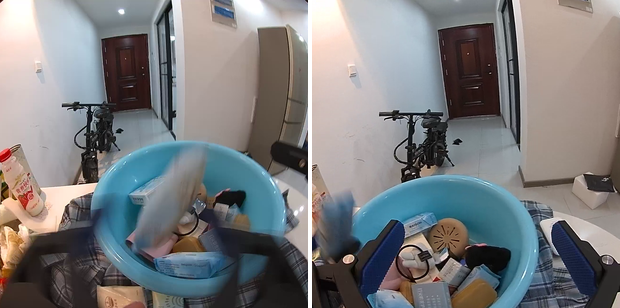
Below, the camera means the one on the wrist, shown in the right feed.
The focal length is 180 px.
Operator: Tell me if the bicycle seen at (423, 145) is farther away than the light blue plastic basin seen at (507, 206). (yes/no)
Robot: Yes.
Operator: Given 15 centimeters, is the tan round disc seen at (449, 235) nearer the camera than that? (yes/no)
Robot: No.
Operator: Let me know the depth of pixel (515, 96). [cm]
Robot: It's 227.6 centimeters away.
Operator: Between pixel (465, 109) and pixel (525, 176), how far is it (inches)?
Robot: It comes to 107.6 inches.
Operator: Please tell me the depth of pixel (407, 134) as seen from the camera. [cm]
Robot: Maybe 200.8 centimeters.
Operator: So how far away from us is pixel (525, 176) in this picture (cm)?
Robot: Roughly 156.7 centimeters.
